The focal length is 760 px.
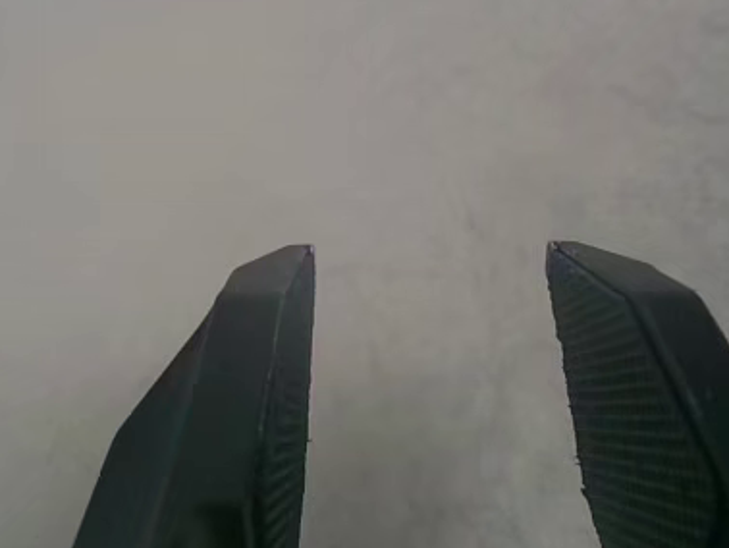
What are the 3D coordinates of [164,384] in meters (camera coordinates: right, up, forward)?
(-0.019, -0.010, 0.072)

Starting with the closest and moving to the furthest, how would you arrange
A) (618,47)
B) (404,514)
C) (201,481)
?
(201,481) < (404,514) < (618,47)

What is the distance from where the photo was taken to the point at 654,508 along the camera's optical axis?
2.87 inches

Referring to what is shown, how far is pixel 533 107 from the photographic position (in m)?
0.211

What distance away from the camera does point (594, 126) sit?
0.204 meters

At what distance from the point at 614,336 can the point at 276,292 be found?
1.40 inches

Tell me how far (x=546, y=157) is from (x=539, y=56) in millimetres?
42

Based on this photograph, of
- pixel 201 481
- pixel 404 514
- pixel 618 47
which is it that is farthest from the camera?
pixel 618 47

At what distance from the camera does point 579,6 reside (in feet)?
0.774

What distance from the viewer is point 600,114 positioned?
0.207 m

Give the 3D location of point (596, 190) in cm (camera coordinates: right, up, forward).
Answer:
(5.8, 2.1, 19.1)

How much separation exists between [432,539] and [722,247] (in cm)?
9.4

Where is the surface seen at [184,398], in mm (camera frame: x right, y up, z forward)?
(-16, -11, 70)

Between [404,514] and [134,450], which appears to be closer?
[134,450]

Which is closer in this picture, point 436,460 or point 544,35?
point 436,460

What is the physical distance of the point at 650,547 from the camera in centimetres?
7.4

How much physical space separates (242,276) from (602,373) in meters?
0.041

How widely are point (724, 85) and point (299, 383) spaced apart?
0.175m

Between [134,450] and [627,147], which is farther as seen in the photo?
[627,147]

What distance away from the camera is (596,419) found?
0.289 ft

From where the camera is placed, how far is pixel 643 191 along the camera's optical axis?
0.189 m

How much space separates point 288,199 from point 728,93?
0.124 m

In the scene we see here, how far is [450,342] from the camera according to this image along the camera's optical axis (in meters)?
0.171
